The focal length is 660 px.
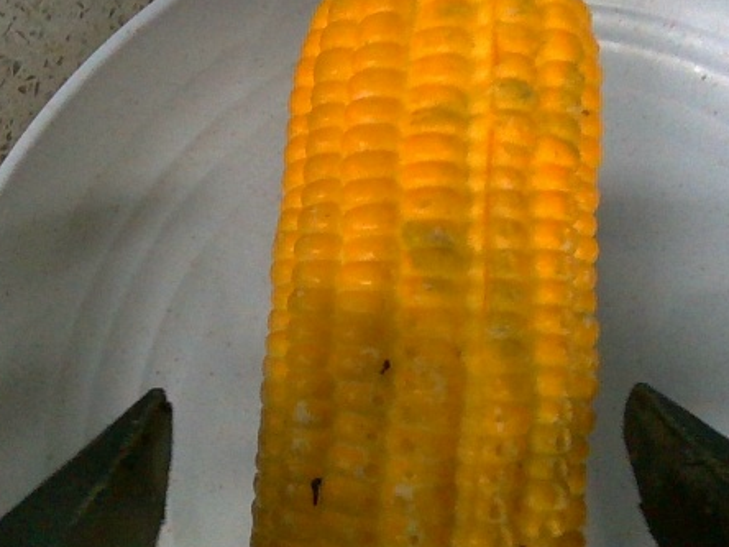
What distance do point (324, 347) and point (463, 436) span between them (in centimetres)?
2.1

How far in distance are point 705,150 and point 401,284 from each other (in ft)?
0.272

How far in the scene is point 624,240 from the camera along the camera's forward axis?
0.429 ft

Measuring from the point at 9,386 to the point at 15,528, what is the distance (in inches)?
2.07

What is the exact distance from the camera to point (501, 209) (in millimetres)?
88

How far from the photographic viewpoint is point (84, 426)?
0.122m

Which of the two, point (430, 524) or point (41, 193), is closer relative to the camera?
point (430, 524)

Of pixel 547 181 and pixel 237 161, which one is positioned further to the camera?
pixel 237 161

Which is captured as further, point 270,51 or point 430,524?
point 270,51

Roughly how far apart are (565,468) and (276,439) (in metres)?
0.038

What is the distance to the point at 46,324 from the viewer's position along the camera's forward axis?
11.8 centimetres

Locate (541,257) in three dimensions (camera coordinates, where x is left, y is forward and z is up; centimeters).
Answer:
(-2.4, 8.8, 0.2)

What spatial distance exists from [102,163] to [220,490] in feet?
0.215

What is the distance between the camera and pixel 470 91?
9.1 cm

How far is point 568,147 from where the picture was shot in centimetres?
9.2

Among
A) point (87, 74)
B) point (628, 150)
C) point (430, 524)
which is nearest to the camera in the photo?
point (430, 524)

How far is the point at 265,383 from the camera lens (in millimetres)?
95

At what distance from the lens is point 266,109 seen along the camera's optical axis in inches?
5.02

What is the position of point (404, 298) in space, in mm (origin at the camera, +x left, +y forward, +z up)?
(-5, 86, -3)

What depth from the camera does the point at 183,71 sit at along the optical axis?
0.393 feet

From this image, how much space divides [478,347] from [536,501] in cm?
2.0

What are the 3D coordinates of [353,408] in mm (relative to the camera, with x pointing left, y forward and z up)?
(1, 85, -17)

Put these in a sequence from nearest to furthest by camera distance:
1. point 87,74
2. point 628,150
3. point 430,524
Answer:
point 430,524
point 87,74
point 628,150
